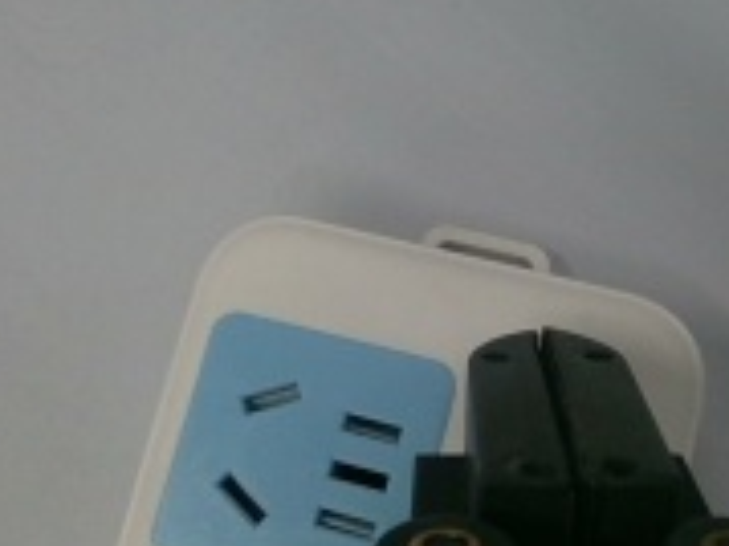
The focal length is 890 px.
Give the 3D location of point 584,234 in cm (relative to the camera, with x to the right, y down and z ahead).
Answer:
(3.6, -0.6, 14.2)

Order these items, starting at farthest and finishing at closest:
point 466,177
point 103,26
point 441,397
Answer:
point 103,26 → point 466,177 → point 441,397

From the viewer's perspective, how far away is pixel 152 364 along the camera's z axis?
0.153 m

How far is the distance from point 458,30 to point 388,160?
2.6 centimetres

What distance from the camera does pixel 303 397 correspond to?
116 mm

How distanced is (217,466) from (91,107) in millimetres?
79

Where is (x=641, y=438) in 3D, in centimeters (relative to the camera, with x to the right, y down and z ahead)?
(2.5, 1.5, 7.7)

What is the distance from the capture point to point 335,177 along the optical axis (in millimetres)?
153

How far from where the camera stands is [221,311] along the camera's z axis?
121 millimetres

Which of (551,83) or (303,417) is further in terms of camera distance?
(551,83)

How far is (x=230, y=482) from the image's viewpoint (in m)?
0.116

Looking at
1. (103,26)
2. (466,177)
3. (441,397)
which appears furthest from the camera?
(103,26)

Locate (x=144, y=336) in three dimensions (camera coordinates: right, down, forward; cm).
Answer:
(-3.7, 1.1, 15.4)

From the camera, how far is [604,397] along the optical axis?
83 millimetres

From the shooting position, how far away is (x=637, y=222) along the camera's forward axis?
0.141 m

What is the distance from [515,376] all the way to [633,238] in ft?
0.202

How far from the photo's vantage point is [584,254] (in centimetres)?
14.1

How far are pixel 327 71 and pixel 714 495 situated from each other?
96 millimetres

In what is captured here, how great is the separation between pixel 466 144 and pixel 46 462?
89 mm

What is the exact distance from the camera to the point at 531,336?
112 mm

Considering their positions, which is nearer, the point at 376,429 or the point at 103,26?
the point at 376,429

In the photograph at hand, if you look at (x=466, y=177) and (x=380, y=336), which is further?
(x=466, y=177)
